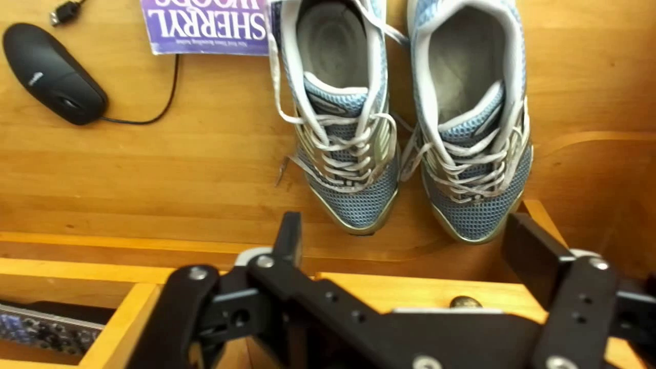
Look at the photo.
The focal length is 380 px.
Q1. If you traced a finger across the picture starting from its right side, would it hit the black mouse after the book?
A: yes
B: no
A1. A

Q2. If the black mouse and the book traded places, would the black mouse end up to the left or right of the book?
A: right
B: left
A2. A

